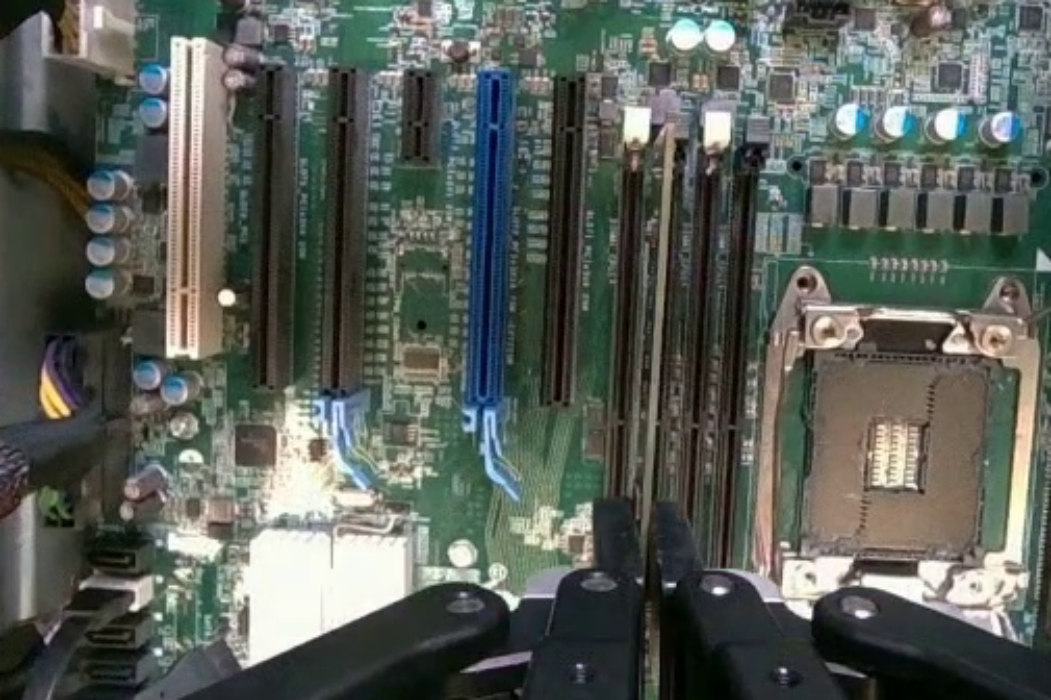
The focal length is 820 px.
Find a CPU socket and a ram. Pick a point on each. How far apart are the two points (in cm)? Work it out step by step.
CPU socket: pixel (900, 453), depth ≈ 23.1 cm
Ram: pixel (660, 309), depth ≈ 22.6 cm
Offset across the image ≈ 8.0 cm
Depth offset = 23.1 − 22.6 = 0.5 cm
Distance = √(offset across the image² + depth offset²) = √(8.0² + 0.5²) = 8.0 cm
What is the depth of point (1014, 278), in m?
0.228
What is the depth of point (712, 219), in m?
0.227
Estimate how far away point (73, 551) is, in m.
0.236
